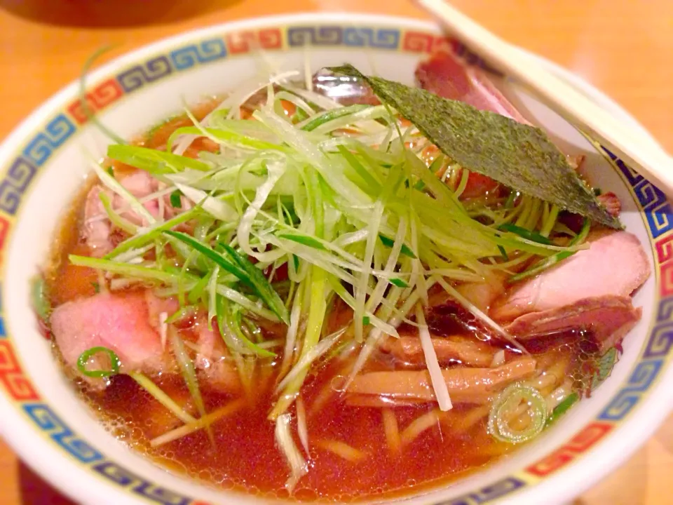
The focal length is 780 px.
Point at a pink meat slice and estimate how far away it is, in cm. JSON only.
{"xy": [582, 278], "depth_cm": 22.6}
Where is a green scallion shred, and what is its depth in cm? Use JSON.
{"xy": [524, 233], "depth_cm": 22.8}
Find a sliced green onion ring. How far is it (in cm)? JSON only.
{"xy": [511, 406], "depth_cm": 22.1}
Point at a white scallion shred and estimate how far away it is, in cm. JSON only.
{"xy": [432, 362], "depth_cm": 22.3}
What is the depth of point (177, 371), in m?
0.227
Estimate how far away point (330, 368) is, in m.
0.229
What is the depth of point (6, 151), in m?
0.231
